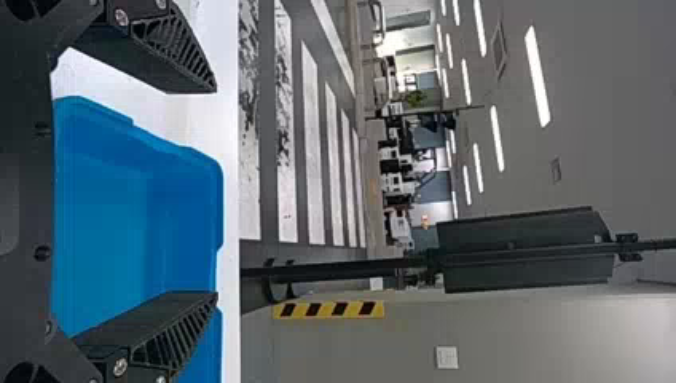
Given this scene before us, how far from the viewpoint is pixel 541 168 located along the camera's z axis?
4.026 m

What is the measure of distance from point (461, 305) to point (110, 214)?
7.136ft

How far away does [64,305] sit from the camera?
1.073 ft

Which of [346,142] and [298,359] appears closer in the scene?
[298,359]

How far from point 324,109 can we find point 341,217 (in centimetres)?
149.6

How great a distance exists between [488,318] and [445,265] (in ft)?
2.783

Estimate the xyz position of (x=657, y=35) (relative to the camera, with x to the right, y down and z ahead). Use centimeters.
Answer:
(212.9, -104.3, 233.0)

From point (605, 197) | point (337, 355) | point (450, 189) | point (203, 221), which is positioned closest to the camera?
point (203, 221)

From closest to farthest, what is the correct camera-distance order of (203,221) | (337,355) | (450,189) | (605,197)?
(203,221), (337,355), (605,197), (450,189)

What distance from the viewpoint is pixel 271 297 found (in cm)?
249.8

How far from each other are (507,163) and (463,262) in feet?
13.154

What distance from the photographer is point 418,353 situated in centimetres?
219.0

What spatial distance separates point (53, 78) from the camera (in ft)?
1.129

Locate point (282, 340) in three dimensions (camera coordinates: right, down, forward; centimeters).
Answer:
(-42.5, 107.2, 245.5)

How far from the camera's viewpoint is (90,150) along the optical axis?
0.355m

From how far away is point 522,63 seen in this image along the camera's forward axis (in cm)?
436.7

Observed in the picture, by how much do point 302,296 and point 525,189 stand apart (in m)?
3.219

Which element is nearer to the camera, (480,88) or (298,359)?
(298,359)

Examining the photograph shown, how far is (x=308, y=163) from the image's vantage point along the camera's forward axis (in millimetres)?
3701

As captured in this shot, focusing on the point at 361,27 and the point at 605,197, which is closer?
the point at 605,197

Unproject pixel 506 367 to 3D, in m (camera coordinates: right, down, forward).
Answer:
(0.969, 1.054, 2.035)

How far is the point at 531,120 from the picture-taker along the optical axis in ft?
13.830

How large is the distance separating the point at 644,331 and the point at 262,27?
329.2cm
